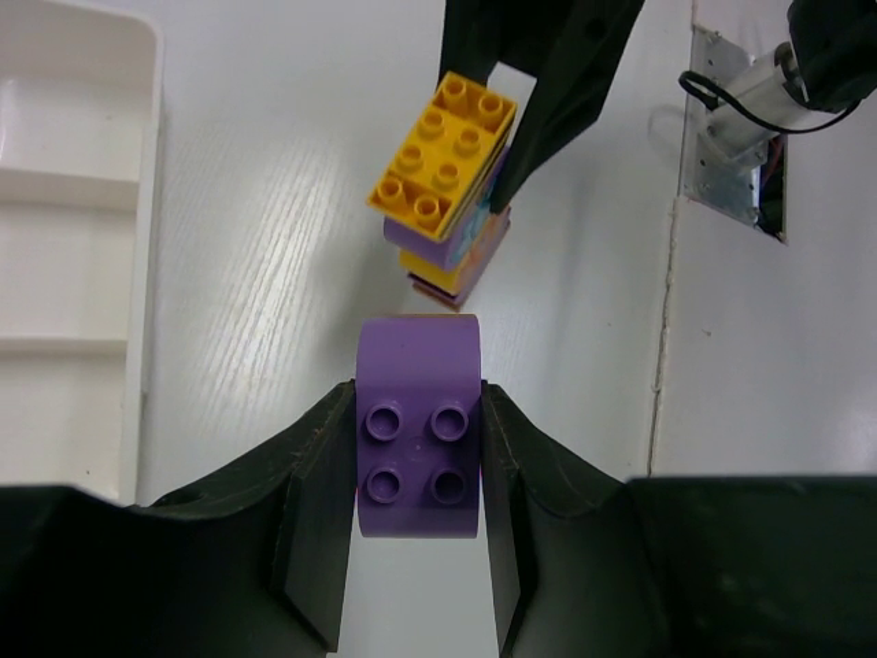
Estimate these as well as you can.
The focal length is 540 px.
(1) Working up from the photo's lower edge, would the purple brick at pixel (418, 362) be met later than the yellow lego at pixel (448, 151)?
Solution: no
(2) If the camera panned left, would the white tray at pixel (80, 67)'s distance from the centre of the view grow?
Solution: no
(3) Which way, right or left, should the white tray at pixel (80, 67) be pushed, as seen from the camera, to bring it to the middle of the picture?
Solution: right
(4) After applying np.flipud to the image, which would appear higher, the yellow lego at pixel (448, 151) or the purple brick at pixel (418, 362)?
Solution: the purple brick
(5) In a nearest-first ordering of the yellow lego at pixel (448, 151) and the purple brick at pixel (418, 362) by distance from the camera, would placing the purple brick at pixel (418, 362) second be wrong or correct?
Solution: wrong
